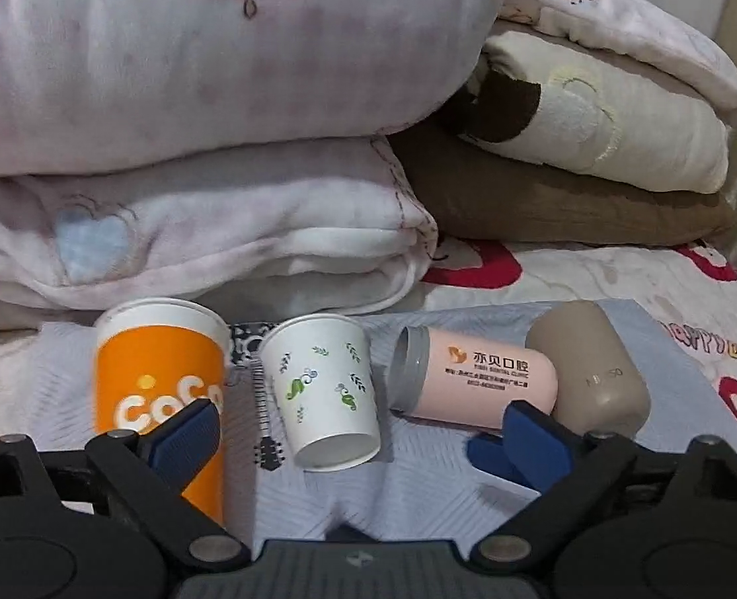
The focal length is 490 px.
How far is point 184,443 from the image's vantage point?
0.383 feet

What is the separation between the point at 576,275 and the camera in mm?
562

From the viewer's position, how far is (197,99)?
0.843 ft

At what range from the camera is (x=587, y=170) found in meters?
0.542

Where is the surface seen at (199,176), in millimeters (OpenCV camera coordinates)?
(-114, -83, 314)

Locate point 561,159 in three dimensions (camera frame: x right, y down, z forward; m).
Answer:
(0.217, -0.157, 0.510)

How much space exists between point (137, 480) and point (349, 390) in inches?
7.91

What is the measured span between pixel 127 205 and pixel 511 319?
329 millimetres

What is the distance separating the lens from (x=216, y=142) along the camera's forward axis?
0.980ft

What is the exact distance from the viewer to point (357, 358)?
296mm

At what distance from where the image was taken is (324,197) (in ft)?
1.112

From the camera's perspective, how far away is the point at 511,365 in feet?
1.030

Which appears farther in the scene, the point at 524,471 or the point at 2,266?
the point at 2,266

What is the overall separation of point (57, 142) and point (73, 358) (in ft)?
0.488

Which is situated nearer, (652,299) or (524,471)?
(524,471)

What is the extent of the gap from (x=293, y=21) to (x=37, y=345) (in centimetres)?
28.3

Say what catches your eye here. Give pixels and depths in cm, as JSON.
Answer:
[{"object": "taupe bottle", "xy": [595, 379], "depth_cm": 31.3}, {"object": "small white leaf-print cup", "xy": [328, 392], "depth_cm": 27.1}, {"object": "grey-blue mat", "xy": [417, 498], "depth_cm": 29.0}, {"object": "pink tumbler", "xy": [476, 379], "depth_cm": 30.6}]

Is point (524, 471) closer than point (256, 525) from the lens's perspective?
Yes
